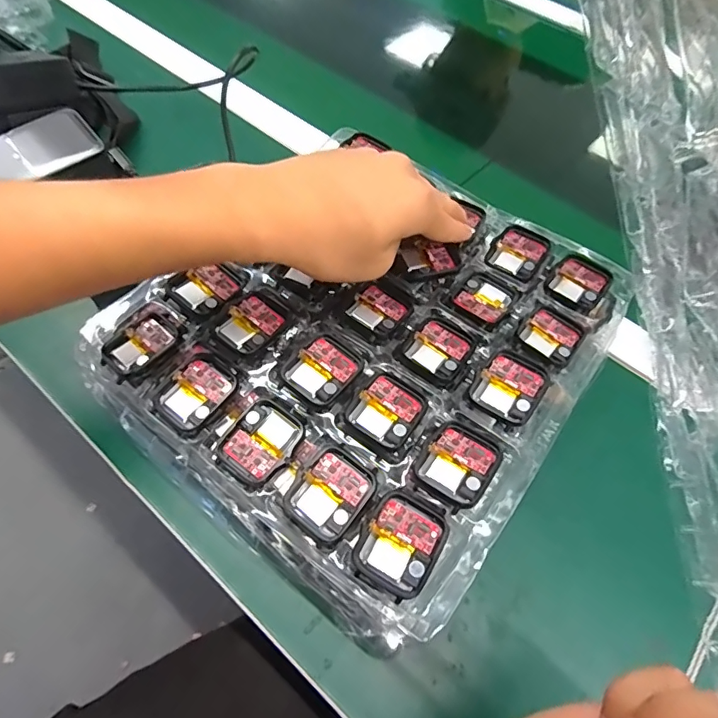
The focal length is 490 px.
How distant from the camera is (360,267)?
28.2 centimetres

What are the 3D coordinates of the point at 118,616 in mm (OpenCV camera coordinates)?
(-414, 444, 834)

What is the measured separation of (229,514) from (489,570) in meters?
0.16

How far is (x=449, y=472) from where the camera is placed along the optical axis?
0.838 ft

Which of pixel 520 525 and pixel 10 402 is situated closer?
pixel 520 525

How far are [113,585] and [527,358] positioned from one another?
34.80 inches

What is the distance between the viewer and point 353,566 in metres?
0.24

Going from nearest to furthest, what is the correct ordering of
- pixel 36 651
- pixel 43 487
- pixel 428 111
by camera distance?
pixel 36 651
pixel 43 487
pixel 428 111

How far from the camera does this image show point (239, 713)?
1.056 feet

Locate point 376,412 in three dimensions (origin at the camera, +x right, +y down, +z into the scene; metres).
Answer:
(0.010, 0.030, 0.272)

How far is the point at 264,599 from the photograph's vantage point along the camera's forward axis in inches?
10.70

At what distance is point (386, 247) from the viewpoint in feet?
0.93

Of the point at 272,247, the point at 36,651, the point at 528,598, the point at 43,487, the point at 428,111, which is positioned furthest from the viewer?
the point at 428,111

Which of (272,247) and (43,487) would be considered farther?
(43,487)

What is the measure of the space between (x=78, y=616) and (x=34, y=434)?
0.38 meters

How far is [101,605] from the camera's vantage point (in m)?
0.85

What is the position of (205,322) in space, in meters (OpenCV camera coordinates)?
(-0.095, -0.023, 0.301)

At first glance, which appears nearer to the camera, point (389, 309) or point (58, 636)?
point (389, 309)

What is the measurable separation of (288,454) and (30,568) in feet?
2.97

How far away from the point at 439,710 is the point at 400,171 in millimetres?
292

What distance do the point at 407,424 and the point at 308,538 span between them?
0.261 ft

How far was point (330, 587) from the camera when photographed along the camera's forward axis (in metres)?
0.25

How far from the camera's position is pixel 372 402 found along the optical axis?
0.27m
